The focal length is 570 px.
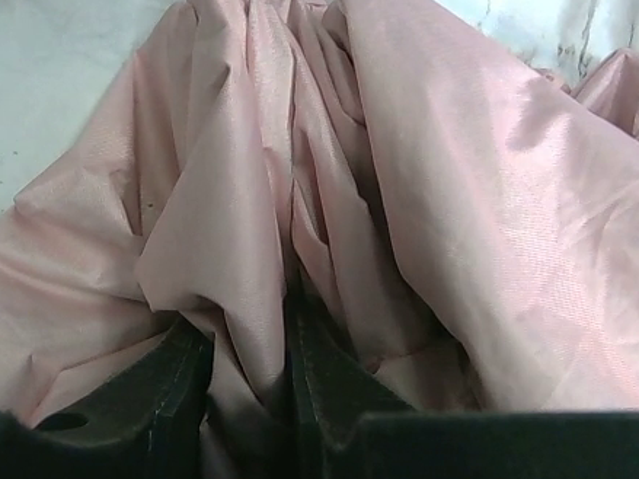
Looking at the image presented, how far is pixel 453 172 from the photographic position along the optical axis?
3.47 inches

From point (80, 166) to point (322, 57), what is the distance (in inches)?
2.22

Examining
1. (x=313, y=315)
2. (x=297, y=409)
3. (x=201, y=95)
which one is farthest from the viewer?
(x=313, y=315)

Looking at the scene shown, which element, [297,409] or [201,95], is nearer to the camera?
[297,409]

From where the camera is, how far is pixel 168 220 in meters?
0.105

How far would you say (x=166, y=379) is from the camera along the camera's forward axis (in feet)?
0.291

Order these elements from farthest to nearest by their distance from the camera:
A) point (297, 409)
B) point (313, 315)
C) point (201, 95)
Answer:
point (313, 315), point (201, 95), point (297, 409)

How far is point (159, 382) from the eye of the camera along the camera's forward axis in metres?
0.087

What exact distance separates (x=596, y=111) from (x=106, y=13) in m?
0.128

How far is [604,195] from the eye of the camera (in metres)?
0.090

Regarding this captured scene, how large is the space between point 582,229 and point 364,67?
4.3 cm

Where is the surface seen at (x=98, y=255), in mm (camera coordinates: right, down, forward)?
(-51, 4, 127)

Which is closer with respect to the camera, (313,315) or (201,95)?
(201,95)

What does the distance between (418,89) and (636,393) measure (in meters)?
0.055

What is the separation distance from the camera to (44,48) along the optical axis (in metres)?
0.131

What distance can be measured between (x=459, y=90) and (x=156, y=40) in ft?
0.232

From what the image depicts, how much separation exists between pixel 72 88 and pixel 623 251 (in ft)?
0.401

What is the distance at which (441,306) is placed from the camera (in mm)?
88

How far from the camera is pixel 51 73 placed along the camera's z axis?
0.133 m

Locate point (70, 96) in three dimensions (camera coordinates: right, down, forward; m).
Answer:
(-0.061, -0.035, 0.136)

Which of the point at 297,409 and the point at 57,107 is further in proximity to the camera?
the point at 57,107

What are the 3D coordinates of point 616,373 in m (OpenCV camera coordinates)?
(0.041, 0.019, 0.083)

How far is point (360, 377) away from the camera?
9.1 cm
